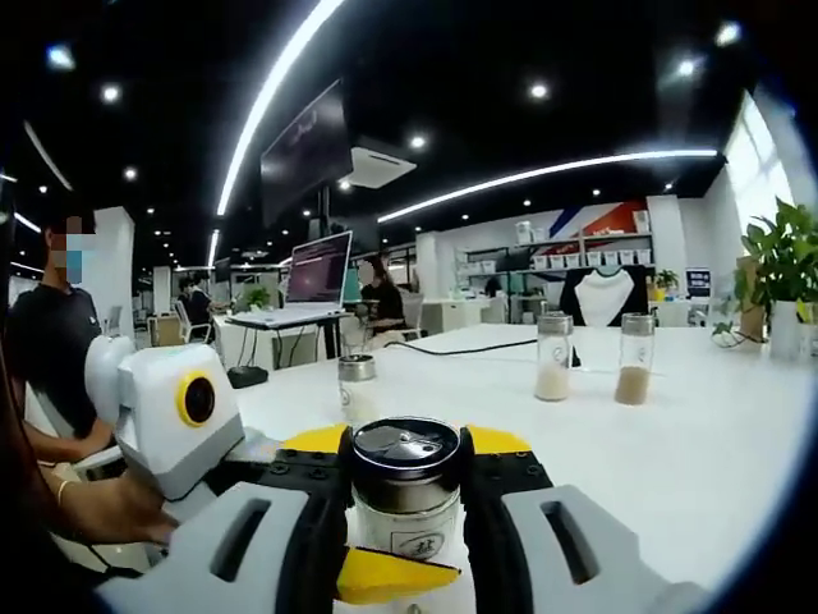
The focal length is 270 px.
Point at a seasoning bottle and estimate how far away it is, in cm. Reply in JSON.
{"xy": [355, 370], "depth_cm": 30.6}
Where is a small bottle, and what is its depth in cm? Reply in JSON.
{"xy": [555, 326], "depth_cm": 32.7}
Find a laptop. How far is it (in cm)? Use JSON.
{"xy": [320, 262], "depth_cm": 86.1}
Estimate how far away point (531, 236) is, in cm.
493.2
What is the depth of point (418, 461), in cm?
8.6
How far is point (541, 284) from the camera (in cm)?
496.9
